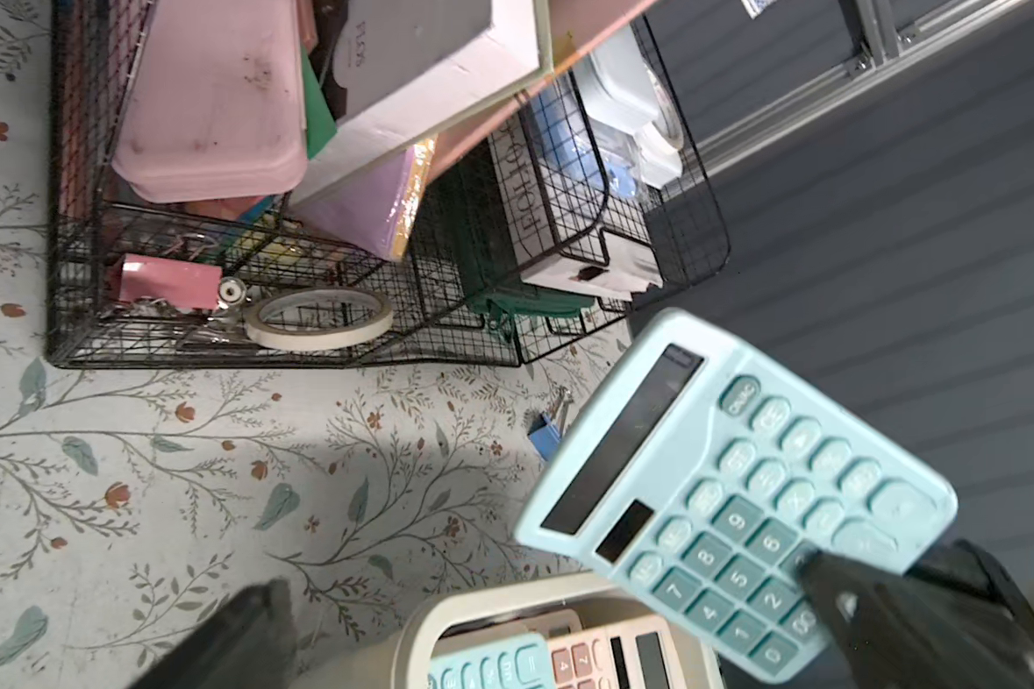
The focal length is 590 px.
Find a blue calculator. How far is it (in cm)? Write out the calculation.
Position in the image: (714, 473)
Endpoints: (669, 616), (815, 389)
Size in pixels = sqrt((815 - 669)^2 + (616 - 389)^2) = 270 px
Real size: about 11.2 cm
Depth = focal length * real size / size in pixels = 590 * 11.2 / 270 = 24.5 cm
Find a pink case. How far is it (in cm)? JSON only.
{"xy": [210, 119], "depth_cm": 30.3}
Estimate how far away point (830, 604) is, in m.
0.23
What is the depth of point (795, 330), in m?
0.82
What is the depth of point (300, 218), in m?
0.43
